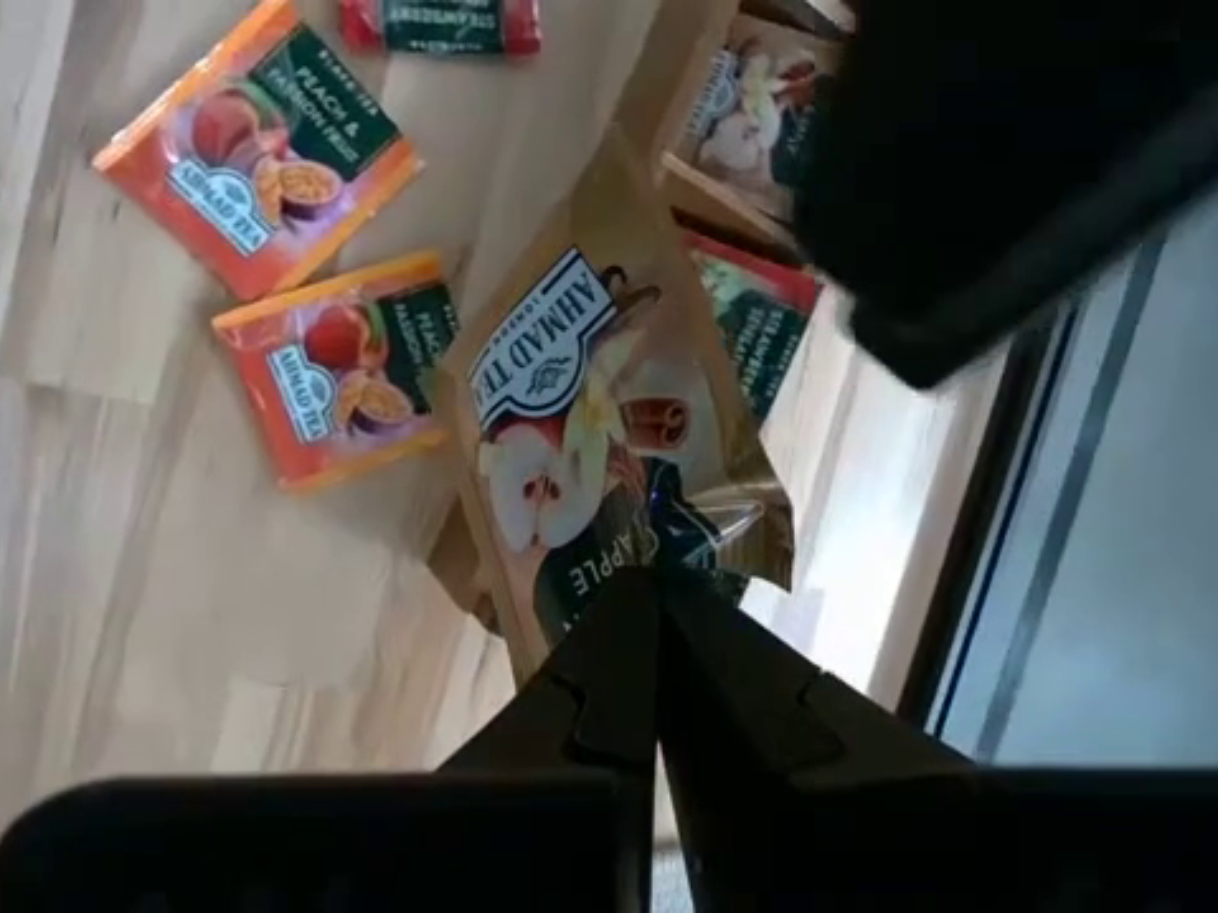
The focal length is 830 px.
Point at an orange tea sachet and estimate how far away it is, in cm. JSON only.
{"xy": [262, 161], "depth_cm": 25.6}
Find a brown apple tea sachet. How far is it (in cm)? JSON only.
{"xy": [589, 404], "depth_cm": 11.2}
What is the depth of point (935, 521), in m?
0.411
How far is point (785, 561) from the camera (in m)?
0.100
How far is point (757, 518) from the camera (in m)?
0.098
